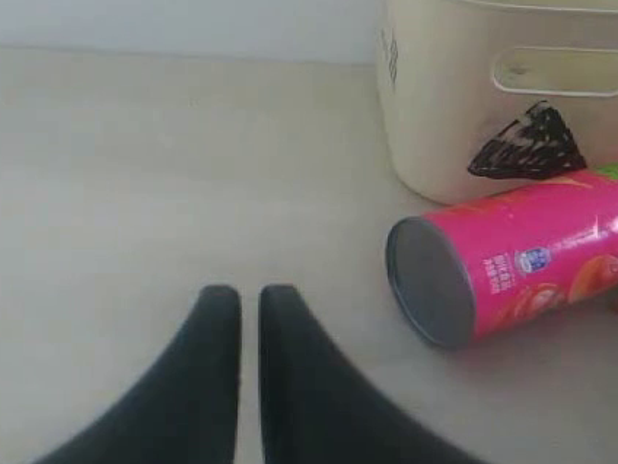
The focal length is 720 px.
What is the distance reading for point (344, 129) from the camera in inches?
21.73

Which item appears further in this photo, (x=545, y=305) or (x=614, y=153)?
(x=614, y=153)

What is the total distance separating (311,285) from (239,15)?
12.39 inches

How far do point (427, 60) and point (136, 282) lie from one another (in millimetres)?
204

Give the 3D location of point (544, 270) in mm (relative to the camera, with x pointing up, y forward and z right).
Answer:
(-16, 332, 104)

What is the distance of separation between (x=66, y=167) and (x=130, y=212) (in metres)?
0.072

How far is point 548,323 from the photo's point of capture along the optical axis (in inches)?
15.61

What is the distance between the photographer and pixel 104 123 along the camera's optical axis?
0.535 m

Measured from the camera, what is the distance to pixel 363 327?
381 mm

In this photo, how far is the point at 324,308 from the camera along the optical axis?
1.278ft

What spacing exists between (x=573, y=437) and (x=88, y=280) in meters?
0.251

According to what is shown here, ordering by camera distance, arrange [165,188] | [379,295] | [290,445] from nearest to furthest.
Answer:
[290,445]
[379,295]
[165,188]

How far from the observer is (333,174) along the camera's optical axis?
499 mm

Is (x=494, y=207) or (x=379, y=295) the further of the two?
(x=379, y=295)

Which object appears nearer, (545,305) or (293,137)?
(545,305)

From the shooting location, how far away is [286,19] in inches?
24.48

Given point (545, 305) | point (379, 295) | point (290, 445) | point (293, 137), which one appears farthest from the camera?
point (293, 137)

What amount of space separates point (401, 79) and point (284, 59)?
0.755 feet

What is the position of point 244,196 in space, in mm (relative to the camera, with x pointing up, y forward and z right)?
(23, 469, -43)

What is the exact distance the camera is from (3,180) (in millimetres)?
462

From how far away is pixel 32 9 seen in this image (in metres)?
0.618

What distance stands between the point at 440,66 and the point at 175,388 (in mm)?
343

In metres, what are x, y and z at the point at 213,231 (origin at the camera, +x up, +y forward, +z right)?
(0.000, 0.437, -0.058)
